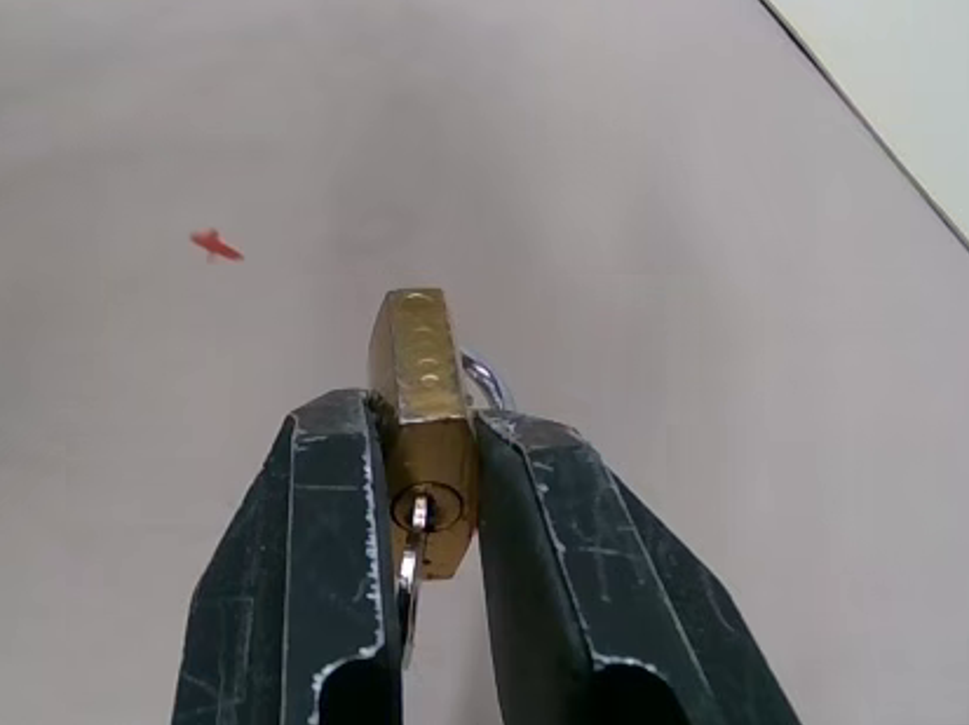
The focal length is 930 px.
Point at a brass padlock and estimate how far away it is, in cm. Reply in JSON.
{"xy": [421, 439], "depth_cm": 9.3}
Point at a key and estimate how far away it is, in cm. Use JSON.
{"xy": [416, 550], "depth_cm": 9.5}
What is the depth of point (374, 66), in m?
0.285
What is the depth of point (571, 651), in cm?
6.3
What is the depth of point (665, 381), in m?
0.227
